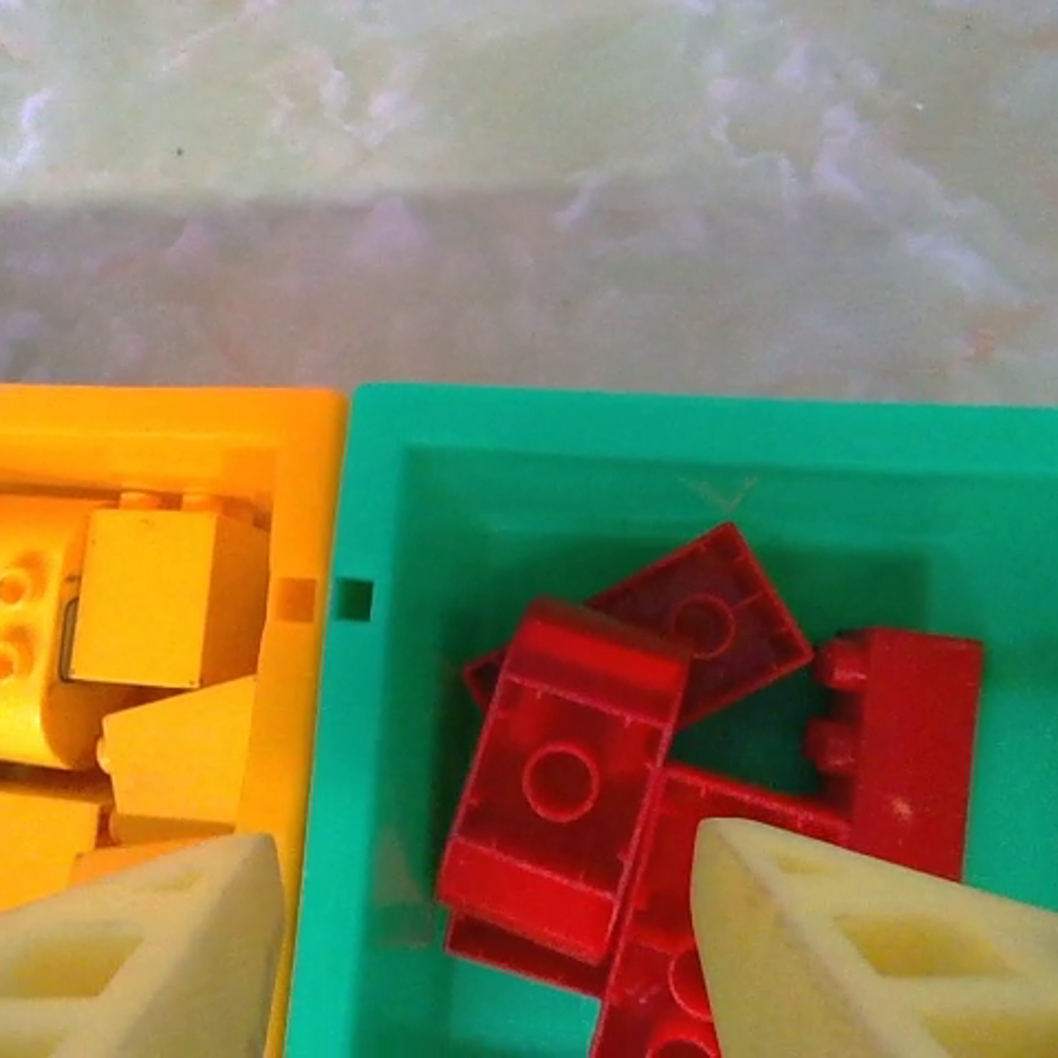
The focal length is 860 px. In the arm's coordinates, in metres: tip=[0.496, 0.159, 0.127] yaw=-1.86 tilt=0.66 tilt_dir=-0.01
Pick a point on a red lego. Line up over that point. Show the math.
Red lego: at (578, 728)
Going straight down, the gripper lands at: (557, 802)
Offset right in the image ≈ 0.005 m
Offset up in the image ≈ 0.012 m
Image right, in the arm's axes = (cos(yaw), sin(yaw)) = (cos(-1.86), sin(-1.86)) = (-0.285, -0.958)
Image up, in the arm's axes = (-sin(yaw), cos(yaw)) = (0.958, -0.285)
Move = offset right × image right + offset up × image up = 0.005 × (-0.285, -0.958) + 0.012 × (0.958, -0.285) = (0.010, -0.008) m
Target = tip + move = (0.496, 0.159) + (0.010, -0.008) = (0.506, 0.151) m
Distance to move = √(0.010² + (-0.008)²) = 0.013 m
Lined up before moving (within 0.02 m)? 0.013 < 0.02, so yes
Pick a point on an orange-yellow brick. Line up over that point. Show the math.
Orange-yellow brick: at (170, 611)
Going straight down, the gripper lands at: (557, 802)
Offset right in the image ≈ -0.084 m
Offset up in the image ≈ 0.039 m
Image right, in the arm's axes = (cos(yaw), sin(yaw)) = (cos(-1.86), sin(-1.86)) = (-0.285, -0.958)
Image up, in the arm's axes = (-sin(yaw), cos(yaw)) = (0.958, -0.285)
Move = offset right × image right + offset up × image up = -0.084 × (-0.285, -0.958) + 0.039 × (0.958, -0.285) = (0.061, 0.069) m
Target = tip + move = (0.496, 0.159) + (0.061, 0.069) = (0.557, 0.228) m
Distance to move = √(0.061² + 0.069²) = 0.092 m
Lined up before moving (within 0.02 m)? 0.092 ≥ 0.02, so no
